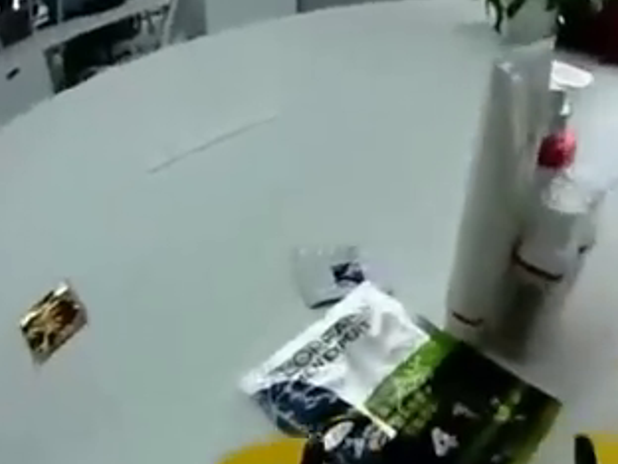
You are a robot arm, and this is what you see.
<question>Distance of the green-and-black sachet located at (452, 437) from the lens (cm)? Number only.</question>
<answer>20.2</answer>
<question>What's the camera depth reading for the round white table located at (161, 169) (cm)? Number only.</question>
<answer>47.3</answer>
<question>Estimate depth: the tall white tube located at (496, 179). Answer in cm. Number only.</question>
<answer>16.5</answer>
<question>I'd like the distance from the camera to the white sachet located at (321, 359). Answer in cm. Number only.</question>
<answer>25.7</answer>
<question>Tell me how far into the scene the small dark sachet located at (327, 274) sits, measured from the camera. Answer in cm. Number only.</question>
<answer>31.4</answer>
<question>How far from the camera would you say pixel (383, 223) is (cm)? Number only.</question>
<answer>35.5</answer>
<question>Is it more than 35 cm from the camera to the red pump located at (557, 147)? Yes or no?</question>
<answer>No.</answer>
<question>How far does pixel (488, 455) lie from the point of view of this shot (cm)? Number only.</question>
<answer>18.9</answer>
